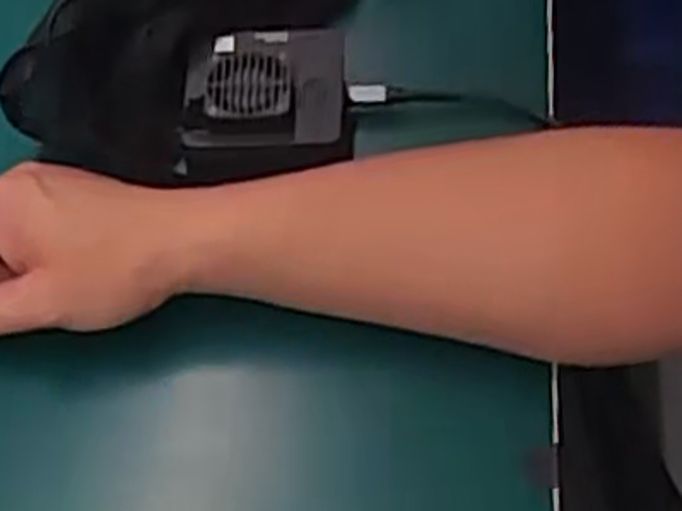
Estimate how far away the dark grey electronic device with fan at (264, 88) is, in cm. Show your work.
Edges: (184, 88), (347, 88)
Real span ≈ 7.9 cm
Apparent span = 347 - 184 = 163 px
Focal length ≈ 1130 px
Distance = focal length · real span / apparent span = 1130 · 7.9 / 163 = 54.8 cm
